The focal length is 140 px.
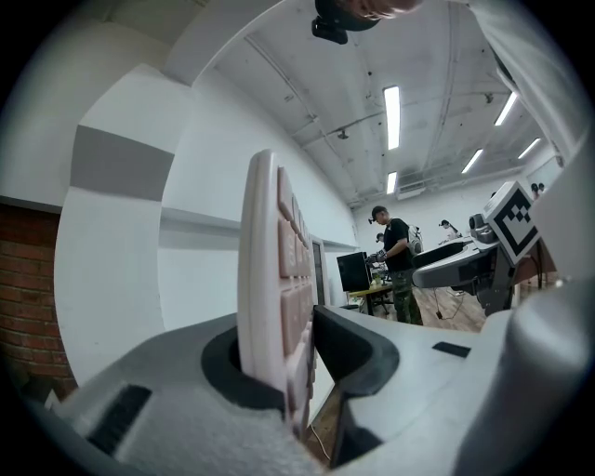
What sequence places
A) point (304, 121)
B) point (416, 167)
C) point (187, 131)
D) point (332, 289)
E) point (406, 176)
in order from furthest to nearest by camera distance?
point (406, 176) → point (416, 167) → point (332, 289) → point (304, 121) → point (187, 131)

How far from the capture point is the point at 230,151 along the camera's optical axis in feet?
2.802

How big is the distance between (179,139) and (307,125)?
5.985 feet

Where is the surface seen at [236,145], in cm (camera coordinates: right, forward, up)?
(-46.6, 91.7, 69.0)

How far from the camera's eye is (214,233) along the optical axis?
81.2cm

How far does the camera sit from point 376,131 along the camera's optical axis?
7.220 ft

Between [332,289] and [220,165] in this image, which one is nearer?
[220,165]

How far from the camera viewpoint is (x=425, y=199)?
398.9 cm

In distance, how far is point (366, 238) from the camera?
499.7cm

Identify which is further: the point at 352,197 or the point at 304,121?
the point at 352,197

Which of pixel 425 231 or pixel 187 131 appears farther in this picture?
pixel 425 231

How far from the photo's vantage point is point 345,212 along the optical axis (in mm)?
4151

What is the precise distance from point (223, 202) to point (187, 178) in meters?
0.236

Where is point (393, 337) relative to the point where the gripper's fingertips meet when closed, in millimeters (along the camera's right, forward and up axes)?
(36, -62, 6)

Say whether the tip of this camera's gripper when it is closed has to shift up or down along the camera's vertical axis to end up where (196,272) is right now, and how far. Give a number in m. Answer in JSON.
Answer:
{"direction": "down", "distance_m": 0.154}

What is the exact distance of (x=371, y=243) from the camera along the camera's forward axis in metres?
4.883

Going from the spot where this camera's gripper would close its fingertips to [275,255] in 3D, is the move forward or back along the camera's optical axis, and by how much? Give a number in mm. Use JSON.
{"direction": "back", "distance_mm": 52}

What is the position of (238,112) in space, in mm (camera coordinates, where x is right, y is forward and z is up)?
(-549, 998, 1140)

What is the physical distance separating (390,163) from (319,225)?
3144 millimetres

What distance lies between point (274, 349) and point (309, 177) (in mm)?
2321

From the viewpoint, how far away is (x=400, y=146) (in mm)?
2583

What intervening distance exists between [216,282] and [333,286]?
205.1 centimetres

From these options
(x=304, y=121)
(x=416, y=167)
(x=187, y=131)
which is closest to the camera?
(x=187, y=131)

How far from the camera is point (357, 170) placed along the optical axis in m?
3.361

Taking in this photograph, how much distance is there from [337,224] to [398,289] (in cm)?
178.6

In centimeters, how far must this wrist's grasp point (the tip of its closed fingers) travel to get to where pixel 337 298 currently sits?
262.0

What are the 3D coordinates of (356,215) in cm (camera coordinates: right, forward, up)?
(236.2, 533.8, 80.8)
